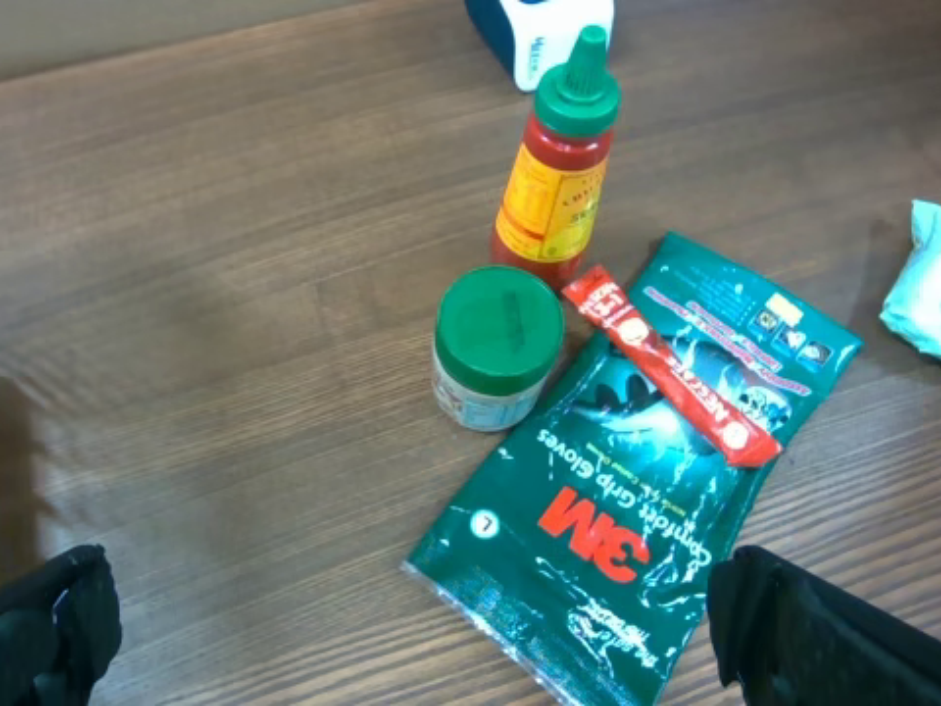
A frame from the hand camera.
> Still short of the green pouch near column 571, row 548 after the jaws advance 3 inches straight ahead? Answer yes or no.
yes
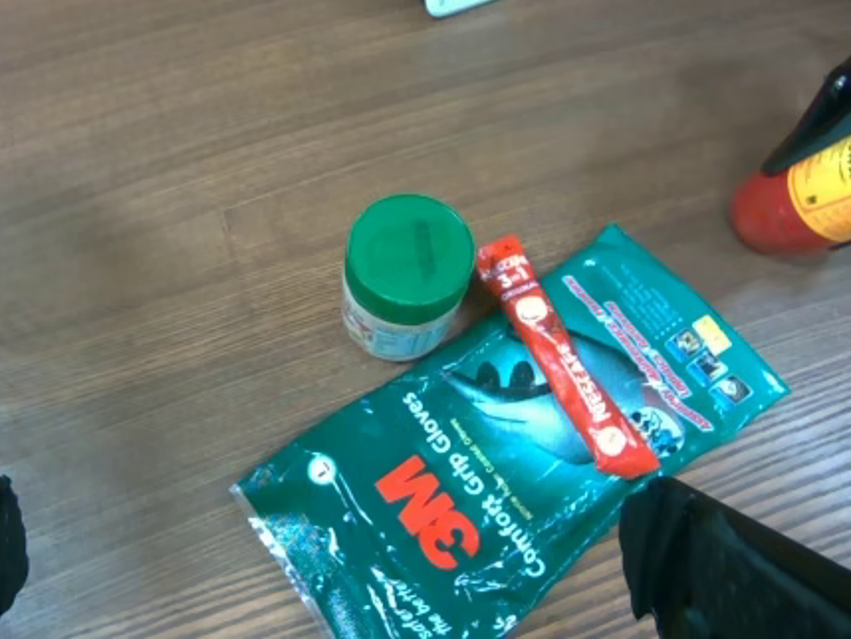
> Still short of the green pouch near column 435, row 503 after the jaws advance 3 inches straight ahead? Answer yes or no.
yes
